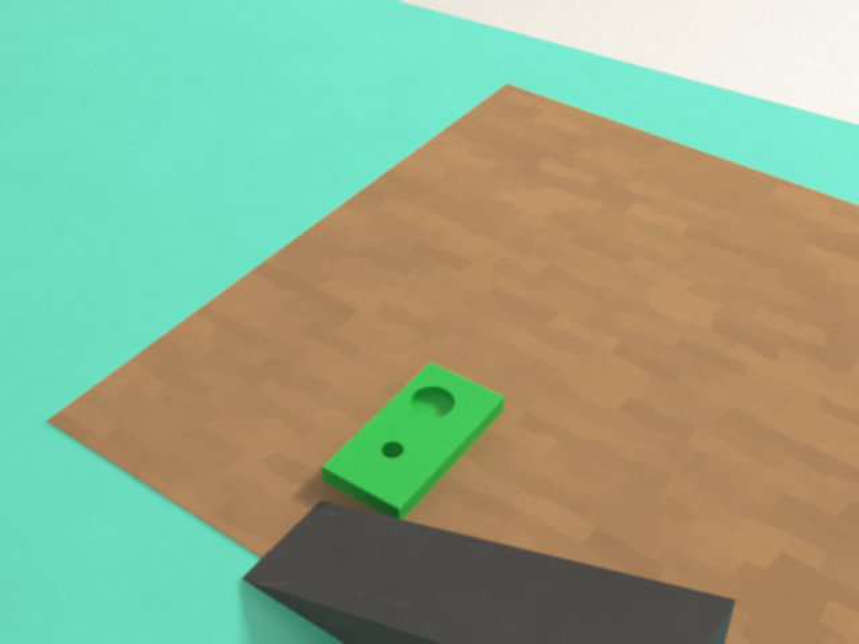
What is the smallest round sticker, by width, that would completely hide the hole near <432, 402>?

2.2cm

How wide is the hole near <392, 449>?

1.1cm

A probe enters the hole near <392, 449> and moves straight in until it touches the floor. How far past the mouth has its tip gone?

0.9cm

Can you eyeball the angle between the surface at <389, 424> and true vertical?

90°

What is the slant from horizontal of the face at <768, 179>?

3°

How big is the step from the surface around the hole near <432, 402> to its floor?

0.5cm

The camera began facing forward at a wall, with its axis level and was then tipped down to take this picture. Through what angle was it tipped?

41°

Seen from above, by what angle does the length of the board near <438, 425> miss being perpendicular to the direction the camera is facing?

55°

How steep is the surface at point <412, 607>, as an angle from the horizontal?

22°

